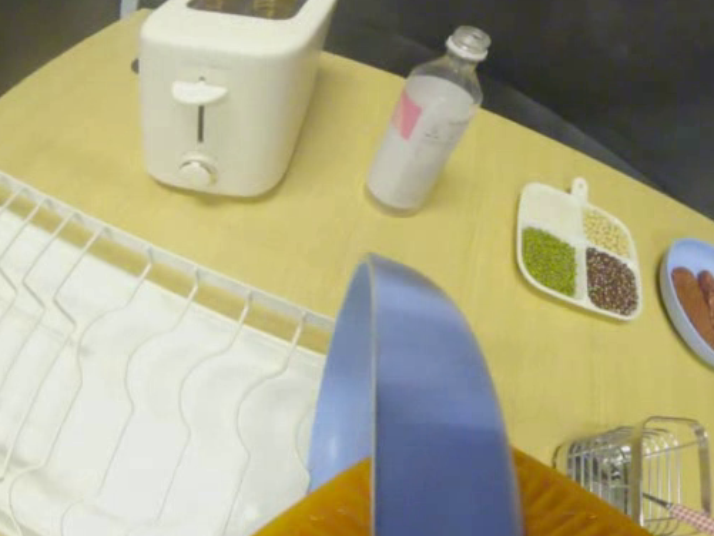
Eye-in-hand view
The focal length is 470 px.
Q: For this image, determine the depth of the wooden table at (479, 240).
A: Approx. 44.0 centimeters
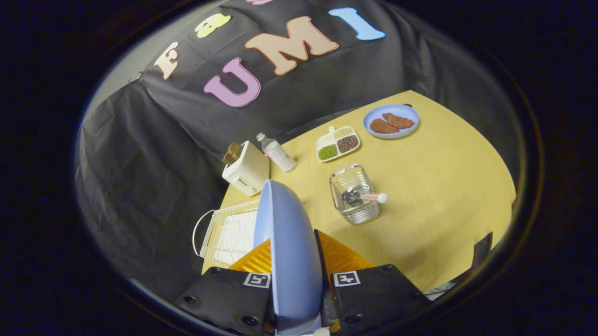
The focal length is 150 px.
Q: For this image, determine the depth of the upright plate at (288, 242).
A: Approx. 8.1 centimeters
